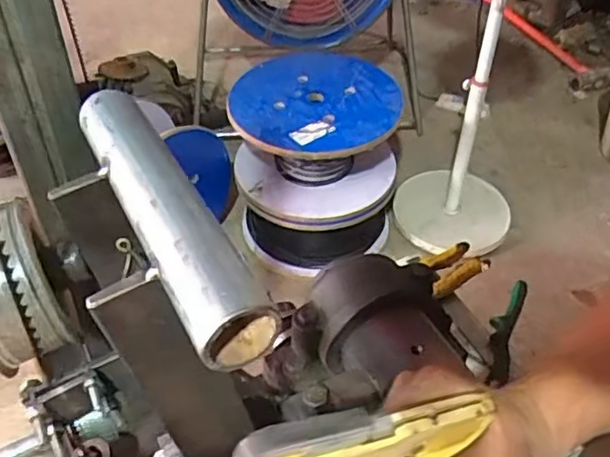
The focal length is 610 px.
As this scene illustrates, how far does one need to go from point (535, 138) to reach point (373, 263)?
66.76 inches

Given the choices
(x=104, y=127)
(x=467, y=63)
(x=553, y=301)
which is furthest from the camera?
(x=467, y=63)

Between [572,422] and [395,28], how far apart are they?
208.4 centimetres

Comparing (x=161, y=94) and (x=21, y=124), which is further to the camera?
(x=161, y=94)

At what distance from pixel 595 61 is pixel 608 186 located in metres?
0.72

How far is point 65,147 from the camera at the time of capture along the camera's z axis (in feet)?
1.21

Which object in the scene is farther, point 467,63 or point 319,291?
point 467,63

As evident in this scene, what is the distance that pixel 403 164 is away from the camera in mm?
1906

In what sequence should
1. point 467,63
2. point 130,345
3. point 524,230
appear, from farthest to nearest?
point 467,63 → point 524,230 → point 130,345

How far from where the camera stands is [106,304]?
251 millimetres

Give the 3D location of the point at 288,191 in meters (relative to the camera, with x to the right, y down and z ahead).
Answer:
(-0.039, -0.089, 1.459)

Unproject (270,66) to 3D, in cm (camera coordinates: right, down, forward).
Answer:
(-8.9, -41.5, 155.2)

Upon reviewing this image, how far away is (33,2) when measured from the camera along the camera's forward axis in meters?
0.32

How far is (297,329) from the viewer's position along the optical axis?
0.56 meters

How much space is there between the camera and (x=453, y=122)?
2.02 metres

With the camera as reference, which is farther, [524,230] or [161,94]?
[161,94]

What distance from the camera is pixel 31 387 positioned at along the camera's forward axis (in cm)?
32.4

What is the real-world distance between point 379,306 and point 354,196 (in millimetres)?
962

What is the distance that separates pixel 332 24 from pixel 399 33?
1.854 ft

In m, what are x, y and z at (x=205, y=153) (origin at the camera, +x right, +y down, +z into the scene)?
(-0.248, -0.189, 1.520)

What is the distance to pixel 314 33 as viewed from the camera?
1.78 meters

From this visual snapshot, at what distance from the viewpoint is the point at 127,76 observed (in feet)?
6.06

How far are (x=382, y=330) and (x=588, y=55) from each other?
2190mm
